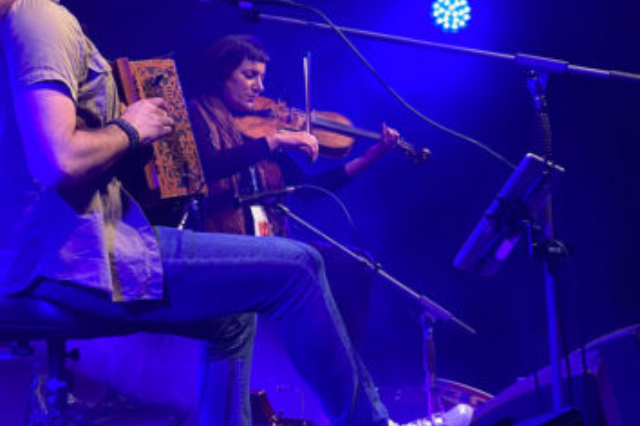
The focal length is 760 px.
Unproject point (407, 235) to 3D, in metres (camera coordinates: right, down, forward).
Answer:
(0.67, 0.17, 5.88)

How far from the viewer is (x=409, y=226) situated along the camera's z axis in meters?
5.88

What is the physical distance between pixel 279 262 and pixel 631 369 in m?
1.57

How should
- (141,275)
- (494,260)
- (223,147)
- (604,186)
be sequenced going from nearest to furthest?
1. (141,275)
2. (494,260)
3. (223,147)
4. (604,186)

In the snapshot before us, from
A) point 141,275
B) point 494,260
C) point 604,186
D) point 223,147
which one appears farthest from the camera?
point 604,186

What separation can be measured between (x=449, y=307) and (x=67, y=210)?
4.38 meters

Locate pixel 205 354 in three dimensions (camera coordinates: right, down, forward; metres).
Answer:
(-0.30, 0.38, 1.99)

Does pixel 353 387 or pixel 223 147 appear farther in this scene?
pixel 223 147

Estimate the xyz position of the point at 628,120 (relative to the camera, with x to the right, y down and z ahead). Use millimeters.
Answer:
(2235, -679, 5664)

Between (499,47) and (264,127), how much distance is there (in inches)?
87.0

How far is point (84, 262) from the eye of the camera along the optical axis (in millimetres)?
1650

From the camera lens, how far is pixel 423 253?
5.84 meters

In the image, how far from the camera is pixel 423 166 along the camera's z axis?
5.88 meters

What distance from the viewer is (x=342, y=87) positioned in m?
6.01

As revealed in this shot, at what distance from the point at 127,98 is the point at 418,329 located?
4.17 metres

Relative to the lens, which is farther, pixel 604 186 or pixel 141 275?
pixel 604 186

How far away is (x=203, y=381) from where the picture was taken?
1.98 m

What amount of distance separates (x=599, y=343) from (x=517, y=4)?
3.53m

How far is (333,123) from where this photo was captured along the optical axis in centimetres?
507

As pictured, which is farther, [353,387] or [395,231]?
[395,231]

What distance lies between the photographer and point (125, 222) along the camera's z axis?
5.86 feet

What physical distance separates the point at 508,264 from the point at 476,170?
746 millimetres

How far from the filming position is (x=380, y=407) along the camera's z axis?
201 centimetres
